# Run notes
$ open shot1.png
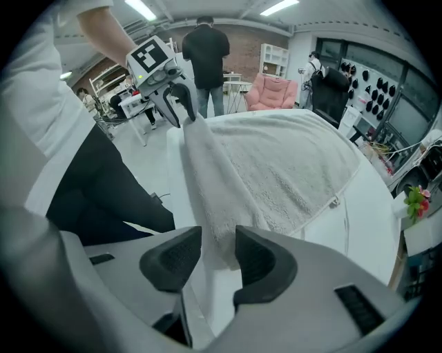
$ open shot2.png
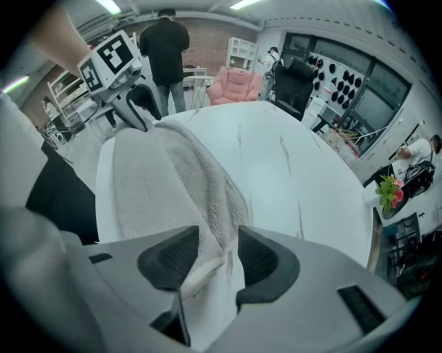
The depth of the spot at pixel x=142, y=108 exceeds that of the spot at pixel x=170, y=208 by 57 millimetres.
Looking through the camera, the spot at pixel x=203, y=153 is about 191 millimetres away.
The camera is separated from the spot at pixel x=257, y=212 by 142 millimetres.
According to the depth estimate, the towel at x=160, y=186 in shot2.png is 146 millimetres from the camera.
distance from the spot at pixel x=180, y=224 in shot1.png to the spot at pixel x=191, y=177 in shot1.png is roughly 80 millimetres
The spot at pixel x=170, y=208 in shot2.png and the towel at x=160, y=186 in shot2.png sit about 38 millimetres from each other.
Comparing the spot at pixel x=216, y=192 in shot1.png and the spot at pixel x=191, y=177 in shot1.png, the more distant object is the spot at pixel x=191, y=177 in shot1.png.
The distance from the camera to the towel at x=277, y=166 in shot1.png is 184 millimetres.
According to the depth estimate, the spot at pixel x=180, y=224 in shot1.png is 134 millimetres from the camera.
